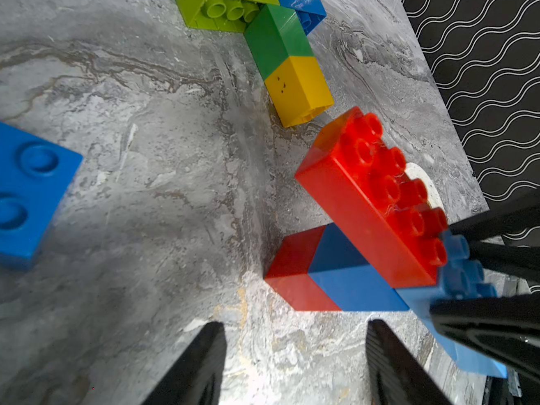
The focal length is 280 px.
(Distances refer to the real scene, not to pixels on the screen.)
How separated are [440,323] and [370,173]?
6.6 cm

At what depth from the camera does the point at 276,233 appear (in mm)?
184

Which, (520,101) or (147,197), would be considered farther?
(520,101)

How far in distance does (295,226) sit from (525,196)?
12.8cm

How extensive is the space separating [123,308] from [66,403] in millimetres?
31

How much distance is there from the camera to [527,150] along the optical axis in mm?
479

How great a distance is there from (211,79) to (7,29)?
0.305 ft

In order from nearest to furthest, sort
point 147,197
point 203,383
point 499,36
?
point 203,383 < point 147,197 < point 499,36

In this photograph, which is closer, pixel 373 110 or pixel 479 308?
pixel 479 308

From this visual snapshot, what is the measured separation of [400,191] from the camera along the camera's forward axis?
104 mm

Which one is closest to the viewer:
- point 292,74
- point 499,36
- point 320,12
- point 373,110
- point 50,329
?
point 50,329

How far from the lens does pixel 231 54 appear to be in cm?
19.9

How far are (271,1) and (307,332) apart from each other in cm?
21.4

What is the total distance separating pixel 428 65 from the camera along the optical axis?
0.564 m

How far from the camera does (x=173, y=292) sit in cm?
13.9

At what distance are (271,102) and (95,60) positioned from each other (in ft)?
0.368

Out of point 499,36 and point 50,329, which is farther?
point 499,36

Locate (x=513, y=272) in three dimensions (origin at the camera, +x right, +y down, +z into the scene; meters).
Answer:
(0.115, 0.031, 0.121)

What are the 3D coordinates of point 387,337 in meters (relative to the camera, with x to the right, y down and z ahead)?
(0.035, 0.037, 0.082)

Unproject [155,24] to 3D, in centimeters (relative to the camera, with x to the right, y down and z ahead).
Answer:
(-6.8, -10.0, 16.7)

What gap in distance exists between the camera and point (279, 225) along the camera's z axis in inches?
7.35

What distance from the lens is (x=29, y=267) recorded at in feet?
0.369

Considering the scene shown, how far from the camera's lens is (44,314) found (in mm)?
112
